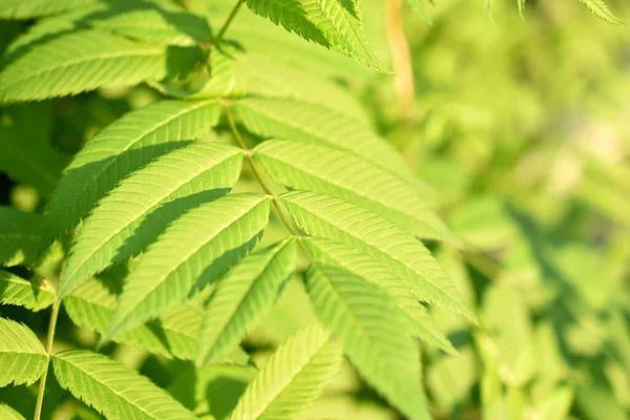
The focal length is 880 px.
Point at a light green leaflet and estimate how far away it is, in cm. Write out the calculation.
Location: (350, 184)
Edge pixels: (257, 146), (453, 238)
Size in pixels = √((453 - 257)² + (238 - 146)²) = 217 px
Physical size ≈ 7.4 cm
Distance from the camera = focal length × physical size / size in pixels = 880 × 7.4 / 217 = 30.0 cm
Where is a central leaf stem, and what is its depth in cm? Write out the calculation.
Location: (264, 184)
Edge pixels: (225, 105), (311, 260)
Size in pixels = √((311 - 225)² + (260 - 105)²) = 177 px
Physical size ≈ 5.5 cm
Distance from the camera = focal length × physical size / size in pixels = 880 × 5.5 / 177 = 27.3 cm
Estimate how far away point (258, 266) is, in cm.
25.2
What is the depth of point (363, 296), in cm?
24.4
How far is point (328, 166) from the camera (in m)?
0.302
